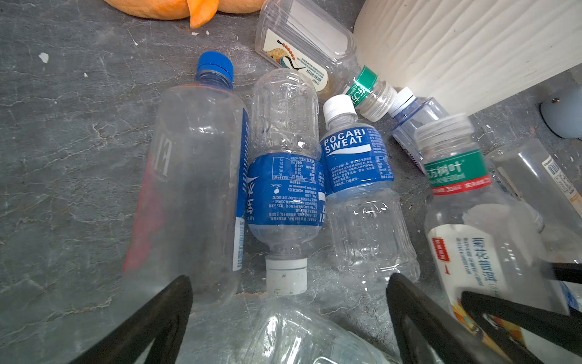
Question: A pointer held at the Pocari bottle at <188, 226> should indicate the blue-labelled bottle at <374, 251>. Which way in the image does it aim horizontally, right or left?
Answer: right

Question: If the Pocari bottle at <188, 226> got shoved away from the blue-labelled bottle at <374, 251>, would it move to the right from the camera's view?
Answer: no

